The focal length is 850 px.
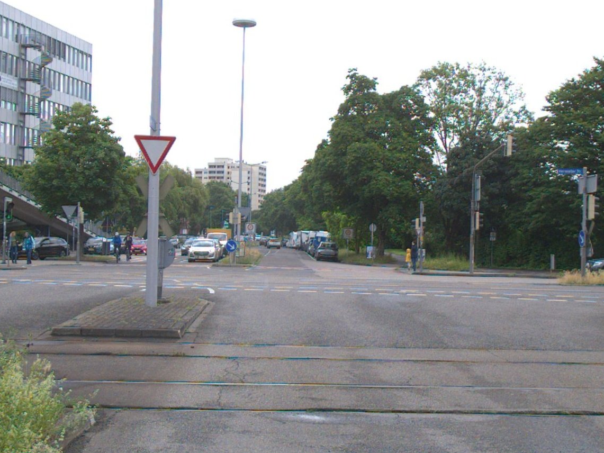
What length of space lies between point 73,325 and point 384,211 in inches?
2079

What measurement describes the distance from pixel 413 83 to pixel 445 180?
38.1 ft

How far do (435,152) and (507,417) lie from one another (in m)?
57.7

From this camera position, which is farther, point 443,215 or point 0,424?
point 443,215

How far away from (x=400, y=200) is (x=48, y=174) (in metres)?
27.3

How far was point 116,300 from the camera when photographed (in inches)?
723

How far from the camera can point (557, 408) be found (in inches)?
328

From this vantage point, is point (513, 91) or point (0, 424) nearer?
point (0, 424)

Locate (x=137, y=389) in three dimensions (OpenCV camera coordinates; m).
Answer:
(-1.69, 1.60, 8.73)

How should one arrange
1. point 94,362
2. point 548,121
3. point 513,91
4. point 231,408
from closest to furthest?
point 231,408, point 94,362, point 548,121, point 513,91

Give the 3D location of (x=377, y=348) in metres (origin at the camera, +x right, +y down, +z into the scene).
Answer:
(1.13, 1.74, 12.88)

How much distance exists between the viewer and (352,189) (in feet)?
230

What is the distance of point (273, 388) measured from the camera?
356 inches

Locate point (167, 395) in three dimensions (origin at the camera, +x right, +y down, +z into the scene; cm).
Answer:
(-135, 162, 853)

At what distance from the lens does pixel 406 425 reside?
24.5 ft

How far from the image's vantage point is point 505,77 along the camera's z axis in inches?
2739

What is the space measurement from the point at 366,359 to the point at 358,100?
56.6 meters

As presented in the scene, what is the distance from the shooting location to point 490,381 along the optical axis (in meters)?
9.88

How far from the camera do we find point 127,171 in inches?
2135

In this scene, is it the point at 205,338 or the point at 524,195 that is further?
the point at 524,195

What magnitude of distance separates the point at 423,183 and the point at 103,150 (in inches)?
1042

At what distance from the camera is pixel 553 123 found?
190 feet

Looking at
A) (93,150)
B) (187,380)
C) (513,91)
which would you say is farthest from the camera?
(513,91)
